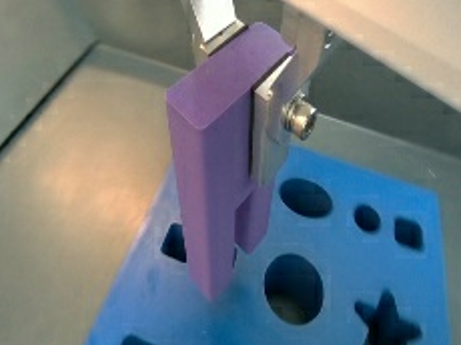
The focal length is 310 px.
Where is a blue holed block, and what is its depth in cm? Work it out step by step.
Position in the image: (327, 343)
Opposite edges: (105, 307), (445, 307)
Size in pixels = 445 - 105 = 340 px
Actual size: about 23.9 cm
Depth = focal length * actual size / size in pixels = 310 * 23.9 / 340 = 21.8 cm
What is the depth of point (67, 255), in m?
0.287
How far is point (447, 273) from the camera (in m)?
0.292
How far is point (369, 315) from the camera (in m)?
0.224
